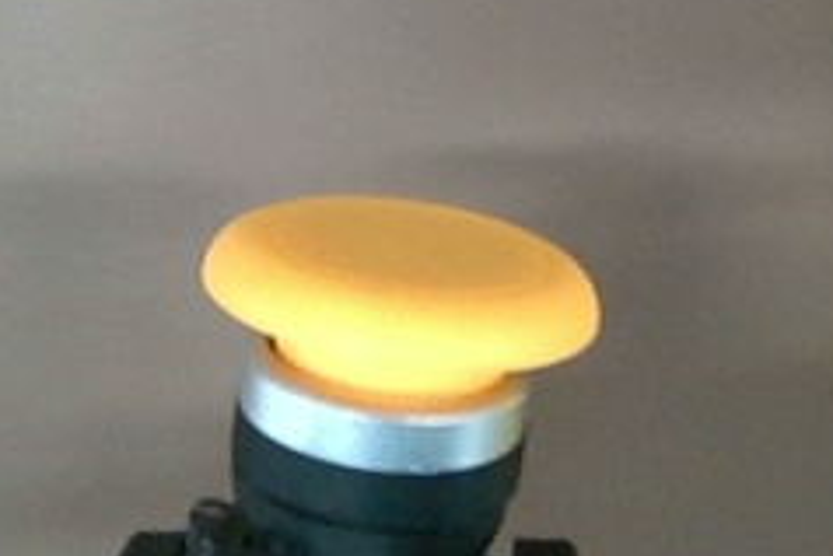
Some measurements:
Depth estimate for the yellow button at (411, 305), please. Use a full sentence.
The yellow button at (411, 305) is at a depth of 4.8 in.
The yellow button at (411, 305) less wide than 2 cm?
No
